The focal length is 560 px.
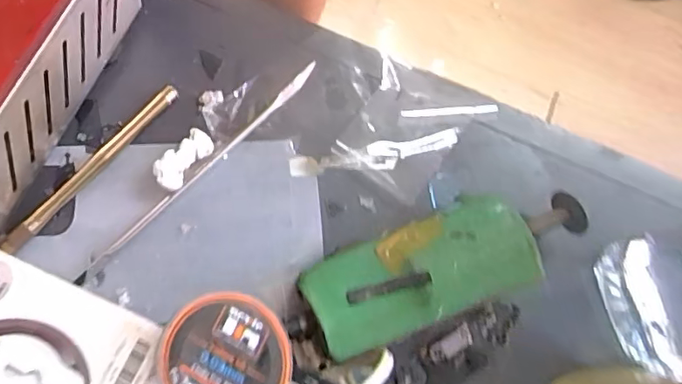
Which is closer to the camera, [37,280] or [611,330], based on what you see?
[37,280]

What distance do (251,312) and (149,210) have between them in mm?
82

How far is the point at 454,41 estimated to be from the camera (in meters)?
1.31

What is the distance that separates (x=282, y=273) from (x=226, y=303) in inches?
2.10

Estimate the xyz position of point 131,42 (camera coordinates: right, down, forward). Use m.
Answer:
(-0.111, -0.079, 0.280)

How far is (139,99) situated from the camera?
27.5 cm

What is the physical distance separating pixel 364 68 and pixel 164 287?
15.3 centimetres

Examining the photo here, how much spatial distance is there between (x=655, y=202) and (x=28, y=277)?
0.29m

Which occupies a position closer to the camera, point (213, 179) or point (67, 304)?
point (67, 304)

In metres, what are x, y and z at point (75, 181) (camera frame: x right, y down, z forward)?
(-0.128, -0.004, 0.254)

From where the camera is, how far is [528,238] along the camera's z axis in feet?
0.85

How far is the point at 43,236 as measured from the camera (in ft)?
0.83

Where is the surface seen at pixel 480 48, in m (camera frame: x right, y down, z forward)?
(0.294, -0.319, 1.311)

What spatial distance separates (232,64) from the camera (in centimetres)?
28.9

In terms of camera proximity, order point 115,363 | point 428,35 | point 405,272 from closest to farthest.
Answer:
point 115,363 → point 405,272 → point 428,35

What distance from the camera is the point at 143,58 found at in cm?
28.1

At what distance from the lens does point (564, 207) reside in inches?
11.13

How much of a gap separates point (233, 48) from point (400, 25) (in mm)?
1058

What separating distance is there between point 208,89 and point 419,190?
11.7 cm

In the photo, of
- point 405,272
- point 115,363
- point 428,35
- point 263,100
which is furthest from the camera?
point 428,35

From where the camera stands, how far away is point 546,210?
0.962ft

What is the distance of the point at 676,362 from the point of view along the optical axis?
0.27 m
